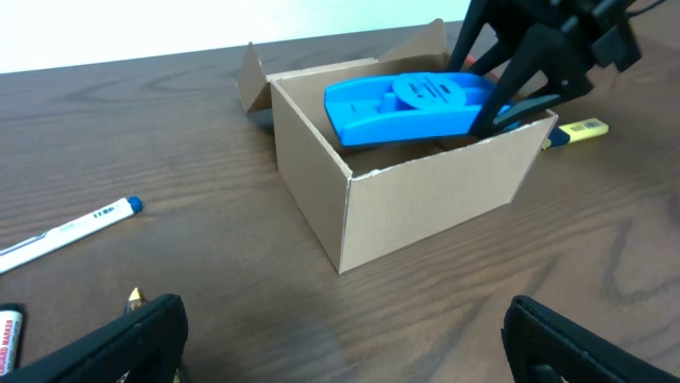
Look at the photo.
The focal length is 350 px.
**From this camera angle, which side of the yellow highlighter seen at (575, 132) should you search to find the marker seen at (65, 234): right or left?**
Left.

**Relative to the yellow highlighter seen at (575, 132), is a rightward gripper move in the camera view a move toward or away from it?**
Toward.

